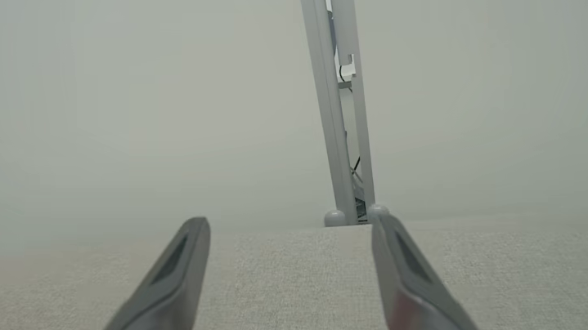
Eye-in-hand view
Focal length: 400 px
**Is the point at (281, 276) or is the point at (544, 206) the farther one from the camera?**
point at (544, 206)

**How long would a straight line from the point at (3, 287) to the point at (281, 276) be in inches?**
12.9

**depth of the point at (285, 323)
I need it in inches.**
11.6

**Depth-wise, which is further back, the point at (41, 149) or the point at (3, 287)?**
point at (41, 149)

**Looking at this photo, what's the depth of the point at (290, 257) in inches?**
15.3

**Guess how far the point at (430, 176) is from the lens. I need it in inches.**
26.8

